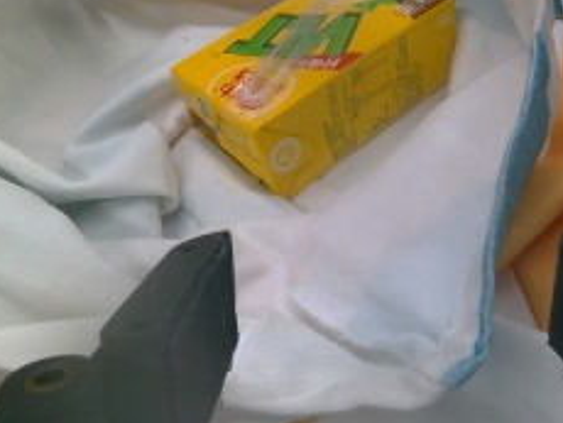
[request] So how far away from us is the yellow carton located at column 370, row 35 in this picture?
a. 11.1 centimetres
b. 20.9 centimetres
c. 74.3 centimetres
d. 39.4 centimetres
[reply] b
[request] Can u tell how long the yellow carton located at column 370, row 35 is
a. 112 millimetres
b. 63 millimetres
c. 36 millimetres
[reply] a
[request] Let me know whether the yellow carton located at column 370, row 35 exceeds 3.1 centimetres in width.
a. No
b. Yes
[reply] b
